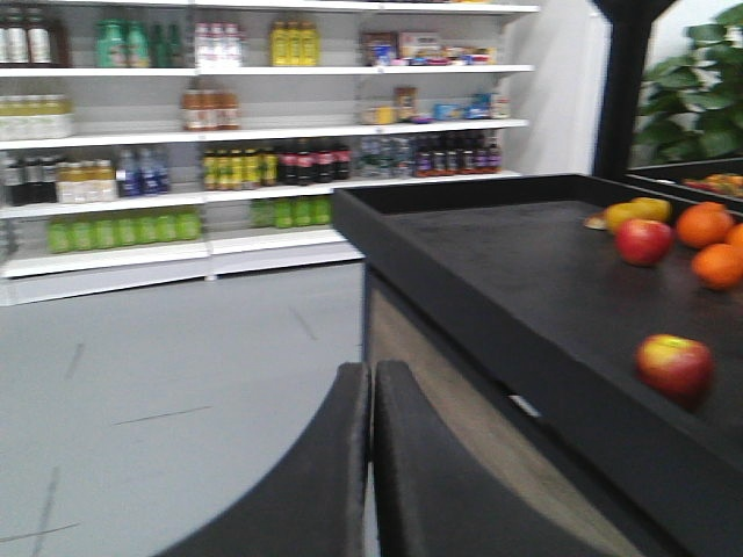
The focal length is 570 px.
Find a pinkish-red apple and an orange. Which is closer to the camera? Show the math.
Pinkish-red apple: pixel (675, 364), depth ≈ 58.3 cm
Orange: pixel (718, 263), depth ≈ 93.5 cm
Compare the depths: 58.3 < 93.5
Answer: pinkish-red apple
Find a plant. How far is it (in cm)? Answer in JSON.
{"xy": [692, 92], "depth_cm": 272.5}
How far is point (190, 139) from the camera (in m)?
2.762
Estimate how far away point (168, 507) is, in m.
1.420
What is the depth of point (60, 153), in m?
2.798
